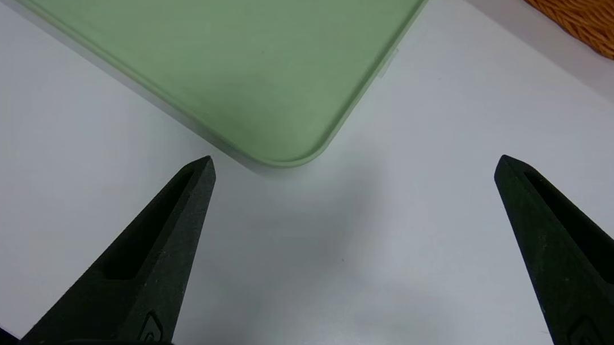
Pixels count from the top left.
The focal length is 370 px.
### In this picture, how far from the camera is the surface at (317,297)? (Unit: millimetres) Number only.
214

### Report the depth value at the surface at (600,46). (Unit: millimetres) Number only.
306

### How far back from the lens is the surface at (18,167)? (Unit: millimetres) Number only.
210

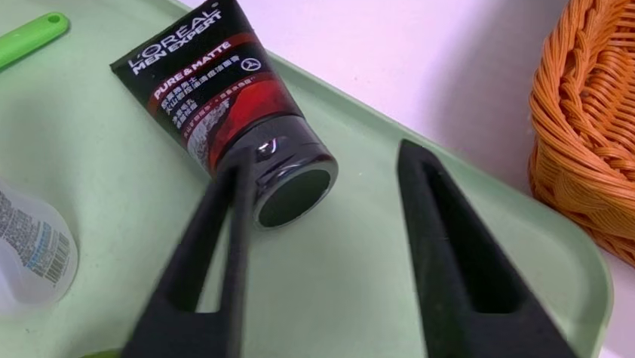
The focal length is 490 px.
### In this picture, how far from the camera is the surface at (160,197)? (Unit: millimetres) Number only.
231

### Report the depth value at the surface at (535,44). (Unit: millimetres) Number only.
310

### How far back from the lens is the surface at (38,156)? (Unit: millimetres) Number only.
231

